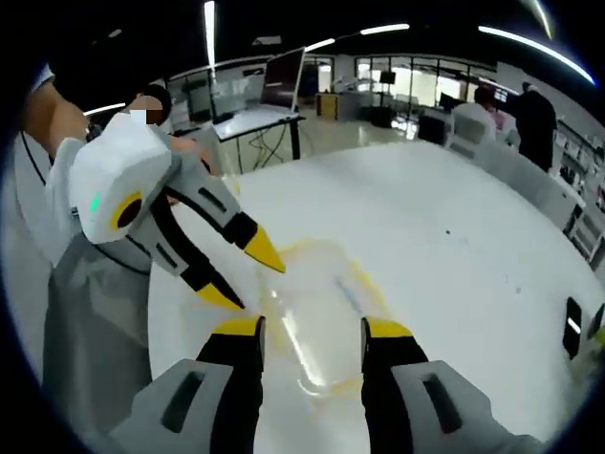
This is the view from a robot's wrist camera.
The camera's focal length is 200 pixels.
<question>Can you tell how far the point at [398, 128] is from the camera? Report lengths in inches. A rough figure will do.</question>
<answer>It's roughly 159 inches from the lens.</answer>
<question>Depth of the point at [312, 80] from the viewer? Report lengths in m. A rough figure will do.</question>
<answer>About 4.44 metres from the camera.</answer>
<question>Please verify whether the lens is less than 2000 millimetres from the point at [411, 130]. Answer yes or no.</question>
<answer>No.</answer>
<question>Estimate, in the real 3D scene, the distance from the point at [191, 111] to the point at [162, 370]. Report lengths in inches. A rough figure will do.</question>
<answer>Somewhere around 224 inches.</answer>
